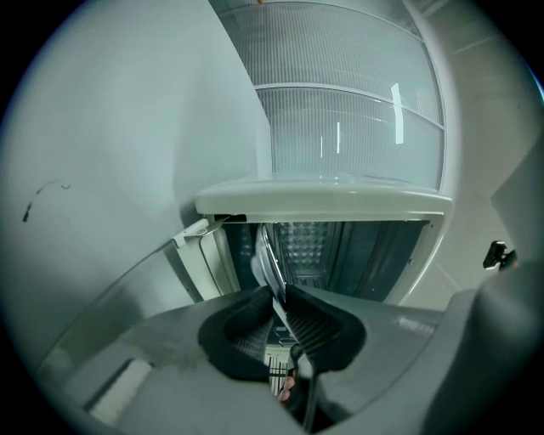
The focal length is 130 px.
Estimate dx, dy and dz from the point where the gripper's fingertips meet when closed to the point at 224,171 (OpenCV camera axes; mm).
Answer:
(-84, -128, 70)

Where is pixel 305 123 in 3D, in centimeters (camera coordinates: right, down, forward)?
(19.5, -61.0, 68.6)

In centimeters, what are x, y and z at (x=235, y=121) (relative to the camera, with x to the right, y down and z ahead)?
(-7.4, -18.8, 20.4)

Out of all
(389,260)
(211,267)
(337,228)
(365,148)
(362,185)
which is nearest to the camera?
(362,185)

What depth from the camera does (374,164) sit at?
0.726 metres

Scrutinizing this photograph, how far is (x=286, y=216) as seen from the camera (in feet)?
0.293

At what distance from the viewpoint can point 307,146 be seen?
74.2cm

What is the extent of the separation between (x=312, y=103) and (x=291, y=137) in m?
0.270

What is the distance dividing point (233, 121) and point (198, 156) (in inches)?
5.30

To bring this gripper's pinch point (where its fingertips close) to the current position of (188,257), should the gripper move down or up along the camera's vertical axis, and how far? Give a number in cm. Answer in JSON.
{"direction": "up", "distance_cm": 2.8}

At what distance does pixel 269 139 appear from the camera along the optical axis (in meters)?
0.700

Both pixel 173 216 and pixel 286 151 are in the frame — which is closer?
pixel 173 216

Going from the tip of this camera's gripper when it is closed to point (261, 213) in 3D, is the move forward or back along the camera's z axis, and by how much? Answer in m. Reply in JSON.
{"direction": "back", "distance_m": 0.020}

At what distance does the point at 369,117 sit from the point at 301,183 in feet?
3.441

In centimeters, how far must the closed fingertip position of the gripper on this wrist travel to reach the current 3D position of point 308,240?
28.0

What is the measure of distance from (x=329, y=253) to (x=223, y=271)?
333 mm

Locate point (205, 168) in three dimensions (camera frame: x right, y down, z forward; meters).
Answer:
(-0.080, -0.060, 0.132)

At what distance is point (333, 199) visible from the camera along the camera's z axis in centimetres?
7.9

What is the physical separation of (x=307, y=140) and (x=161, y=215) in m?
0.872

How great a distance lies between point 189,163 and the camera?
10.5 cm

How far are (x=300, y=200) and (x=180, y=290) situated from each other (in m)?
0.123

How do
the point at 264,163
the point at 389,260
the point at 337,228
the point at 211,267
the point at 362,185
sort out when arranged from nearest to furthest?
the point at 362,185 < the point at 211,267 < the point at 389,260 < the point at 337,228 < the point at 264,163

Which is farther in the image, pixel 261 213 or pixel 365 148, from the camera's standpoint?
pixel 365 148

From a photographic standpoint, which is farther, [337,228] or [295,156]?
[295,156]

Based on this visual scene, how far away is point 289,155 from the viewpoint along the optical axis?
0.777 metres

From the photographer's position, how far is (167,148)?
7.6 cm

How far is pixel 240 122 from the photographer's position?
0.756 feet
